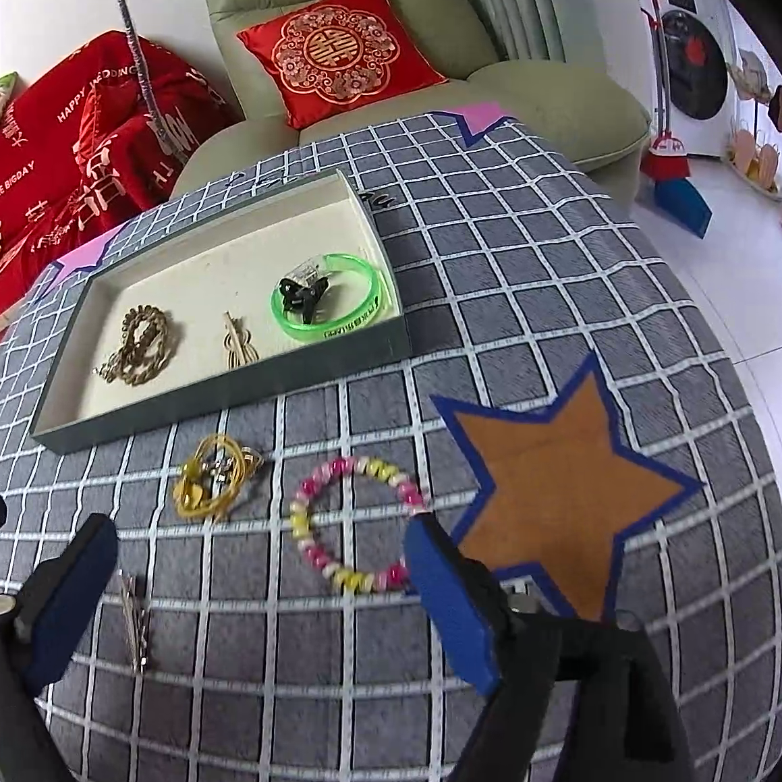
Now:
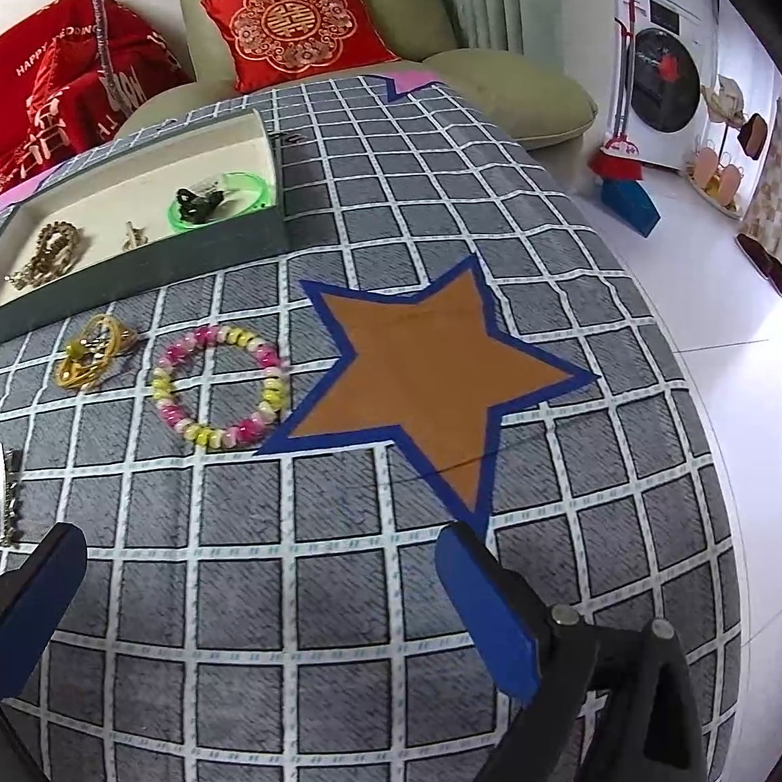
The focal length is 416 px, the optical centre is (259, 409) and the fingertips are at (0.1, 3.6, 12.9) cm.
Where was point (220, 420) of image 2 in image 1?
[366, 561]
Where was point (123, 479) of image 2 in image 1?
[267, 617]
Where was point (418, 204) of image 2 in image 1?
[531, 289]
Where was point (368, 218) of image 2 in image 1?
[485, 311]
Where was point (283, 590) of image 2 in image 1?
[431, 718]
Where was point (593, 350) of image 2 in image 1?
[700, 454]
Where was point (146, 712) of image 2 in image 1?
out of view
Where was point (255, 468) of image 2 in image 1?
[405, 610]
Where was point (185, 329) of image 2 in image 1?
[316, 454]
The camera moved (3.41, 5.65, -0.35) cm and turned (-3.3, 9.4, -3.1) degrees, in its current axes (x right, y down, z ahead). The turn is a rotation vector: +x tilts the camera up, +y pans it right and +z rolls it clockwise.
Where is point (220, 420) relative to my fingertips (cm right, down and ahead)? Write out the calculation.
Match in image 1: (366, 561)
Lens distortion: too large to triangulate
Depth ≈ 19.3 cm
Right of the camera = (x - centre x) * depth / focal length = (220 - 259) * 19.3 / 416 = -1.8 cm
Down from the camera = (y - centre y) * depth / focal length = (420 - 409) * 19.3 / 416 = 0.5 cm
From the fingertips = (right, down, depth) - fingertips = (-1.8, 0.5, 19.3) - (0.1, 3.6, 12.9) = (-1.9, -3.1, 6.4) cm
Is that point where the fingertips would close? no
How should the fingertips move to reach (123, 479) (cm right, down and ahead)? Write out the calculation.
Match in image 1: (267, 617)
Lens distortion: too large to triangulate
Depth ≈ 19.1 cm
Right of the camera ≈ -6.6 cm
Down from the camera ≈ 3.3 cm
From the fingertips = (right, down, depth) - fingertips = (-6.6, 3.3, 19.1) - (0.1, 3.6, 12.9) = (-6.7, -0.3, 6.2) cm
Is that point where the fingertips would close? no
